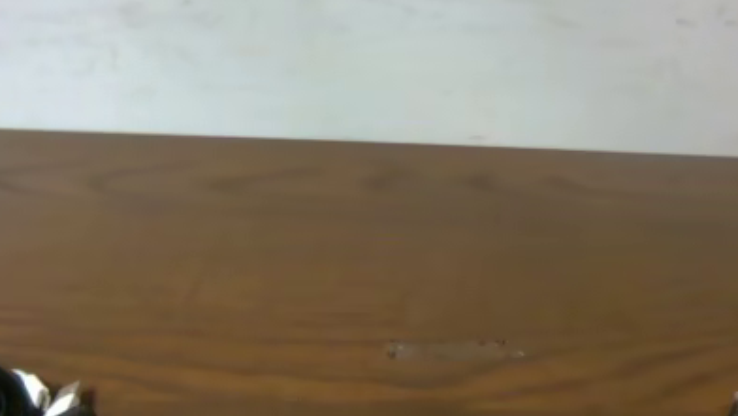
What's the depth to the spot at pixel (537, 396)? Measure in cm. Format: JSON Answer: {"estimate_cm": 32.4}
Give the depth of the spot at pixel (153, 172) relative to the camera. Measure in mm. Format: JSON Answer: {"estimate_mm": 551}
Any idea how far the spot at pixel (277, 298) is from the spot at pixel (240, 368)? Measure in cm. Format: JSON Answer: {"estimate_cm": 6.5}
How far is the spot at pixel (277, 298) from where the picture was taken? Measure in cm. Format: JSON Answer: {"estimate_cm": 39.6}
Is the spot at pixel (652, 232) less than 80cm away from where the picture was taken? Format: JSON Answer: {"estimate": true}
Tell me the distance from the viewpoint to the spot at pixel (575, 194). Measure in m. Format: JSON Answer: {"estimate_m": 0.534}
